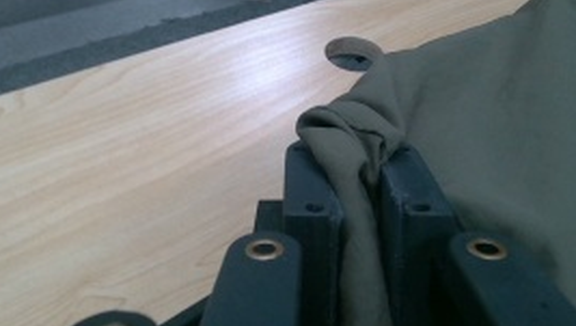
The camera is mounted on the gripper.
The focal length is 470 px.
What's the camera depth reading for the bunched cloth @ (x=359, y=143)? I'd estimate 9.9 centimeters.
Kindly provide the distance between the bunched cloth @ (x=359, y=143) and the spot at (x=141, y=165). Just about 21.7 centimeters.
Give me the depth of the spot at (x=428, y=320). Roughly 8.0 centimeters from the viewpoint.
How far from the camera would you say the spot at (x=141, y=165) is? Somewhere near 28.9 centimeters.
Checking: how far is the spot at (x=249, y=61) from my camera right now? Around 36.7 centimeters.
ok so the spot at (x=249, y=288) and the spot at (x=70, y=50), which one is further away from the camera in this shot That would be the spot at (x=70, y=50).
How far does the spot at (x=74, y=255) lie from the point of view of this shot? Roughly 24.5 centimeters from the viewpoint.
distance camera the spot at (x=549, y=89) Estimated at 16.8 centimeters.
